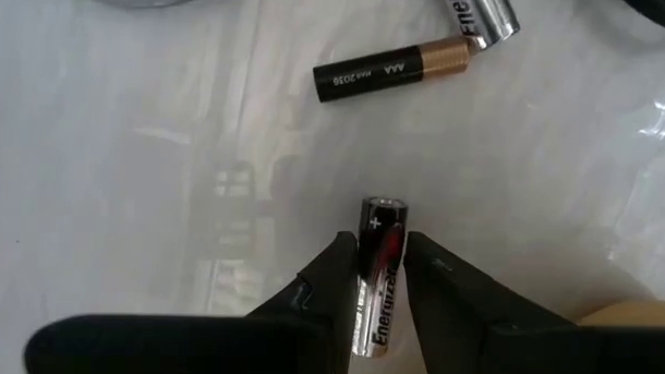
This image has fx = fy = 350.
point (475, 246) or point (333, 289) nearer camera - Point (333, 289)
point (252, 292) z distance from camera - 0.121 m
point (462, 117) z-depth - 0.110 m
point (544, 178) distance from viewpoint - 0.114 m
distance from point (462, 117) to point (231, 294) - 0.097 m
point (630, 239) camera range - 0.118 m
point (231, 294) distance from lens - 0.122 m
